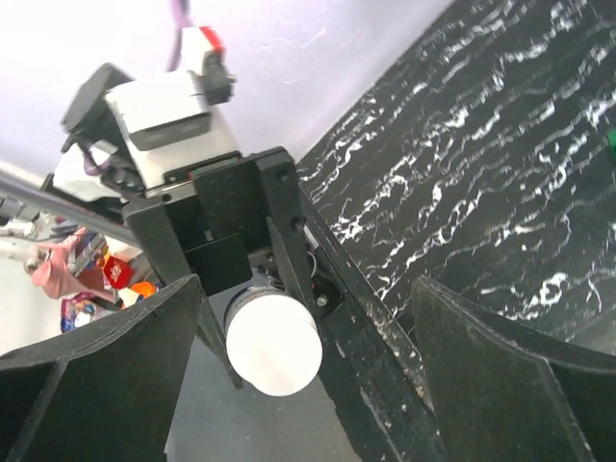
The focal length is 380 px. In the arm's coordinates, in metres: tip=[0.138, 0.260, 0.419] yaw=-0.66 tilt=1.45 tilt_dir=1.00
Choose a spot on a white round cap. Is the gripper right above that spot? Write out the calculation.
White round cap: pixel (274, 348)
Spot straight below the gripper: (522, 403)
Gap right in the image ≈ -0.042 m
Gap up in the image ≈ -0.012 m, ignoring height (the point only appears above the landing spot because of the viewpoint)
Image right, in the arm's axes = (cos(yaw), sin(yaw)) = (cos(-0.66), sin(-0.66)) = (0.790, -0.613)
Image up, in the arm's axes = (-sin(yaw), cos(yaw)) = (0.613, 0.790)
Move = gap right * image right + gap up * image up = -0.042 * (0.790, -0.613) + (-0.012) * (0.613, 0.790) = (-0.041, 0.016) m
Goal = tip + move = (0.138, 0.260) + (-0.041, 0.016) = (0.097, 0.276) m
Distance to move = sqrt((-0.041)^2 + 0.016^2) = 0.044 m
Lined up (within 0.02 m)? 0.044 >= 0.02, so no
